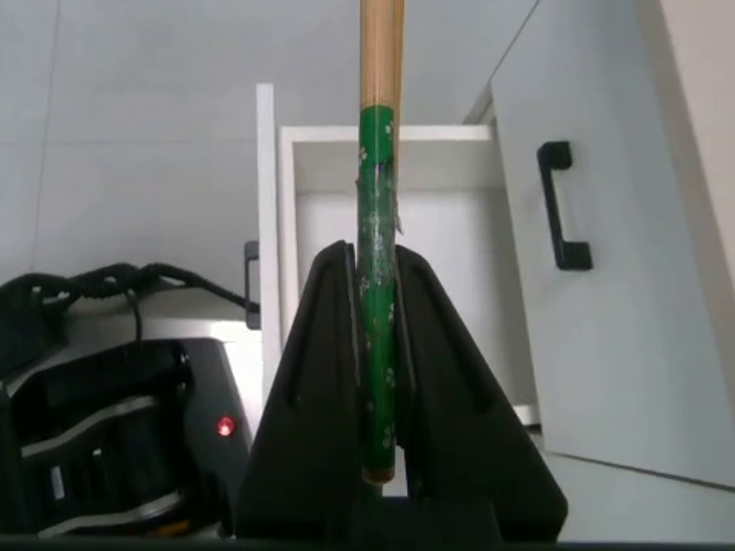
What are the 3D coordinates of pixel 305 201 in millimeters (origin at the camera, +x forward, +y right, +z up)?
(672, -86, 100)

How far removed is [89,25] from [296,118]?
55.0cm

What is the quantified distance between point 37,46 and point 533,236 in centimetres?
122.8

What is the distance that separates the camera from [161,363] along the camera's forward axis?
785 millimetres

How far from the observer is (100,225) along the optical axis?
1030 millimetres

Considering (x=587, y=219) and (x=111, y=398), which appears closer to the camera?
(x=587, y=219)

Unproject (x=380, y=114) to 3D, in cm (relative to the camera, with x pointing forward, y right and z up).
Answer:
(11.2, 0.3, 3.6)

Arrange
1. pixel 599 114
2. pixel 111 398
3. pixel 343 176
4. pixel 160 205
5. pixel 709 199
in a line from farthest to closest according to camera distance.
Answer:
pixel 160 205
pixel 111 398
pixel 343 176
pixel 599 114
pixel 709 199

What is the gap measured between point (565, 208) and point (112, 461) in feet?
2.353

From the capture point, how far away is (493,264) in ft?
2.241

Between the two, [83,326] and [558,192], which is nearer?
[558,192]

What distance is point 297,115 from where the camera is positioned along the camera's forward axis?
1110 millimetres

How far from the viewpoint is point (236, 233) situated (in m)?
1.044

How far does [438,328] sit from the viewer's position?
105mm

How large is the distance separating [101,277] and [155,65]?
605 mm

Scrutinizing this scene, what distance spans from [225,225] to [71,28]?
0.624 m

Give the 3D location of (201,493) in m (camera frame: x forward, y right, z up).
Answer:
(0.762, -0.260, -0.340)

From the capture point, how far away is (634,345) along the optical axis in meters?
0.339

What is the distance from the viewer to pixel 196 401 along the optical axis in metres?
0.750

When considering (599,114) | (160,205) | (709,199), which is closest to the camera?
(709,199)

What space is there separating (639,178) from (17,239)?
45.16 inches

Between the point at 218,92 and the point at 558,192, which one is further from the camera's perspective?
the point at 218,92

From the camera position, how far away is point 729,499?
271mm
